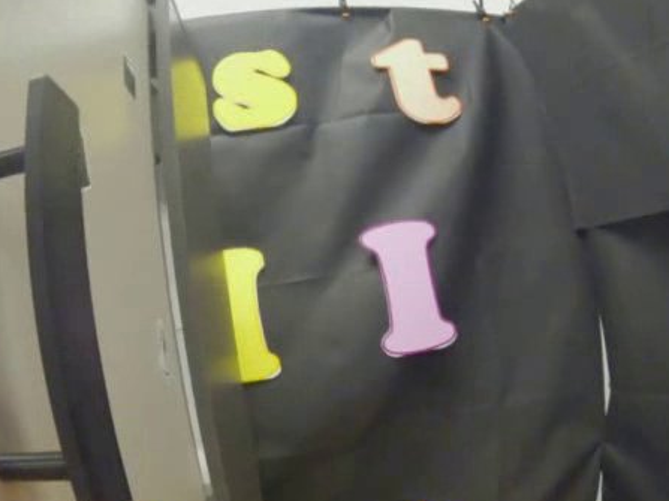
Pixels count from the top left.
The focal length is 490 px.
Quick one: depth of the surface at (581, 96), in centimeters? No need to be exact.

93 centimeters

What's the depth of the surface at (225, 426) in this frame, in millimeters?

462 millimeters

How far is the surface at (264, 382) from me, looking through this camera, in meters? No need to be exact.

0.94 meters

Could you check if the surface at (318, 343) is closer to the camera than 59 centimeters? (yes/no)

No

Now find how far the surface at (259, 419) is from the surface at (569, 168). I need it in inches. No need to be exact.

37 inches

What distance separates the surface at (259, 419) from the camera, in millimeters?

922 millimeters

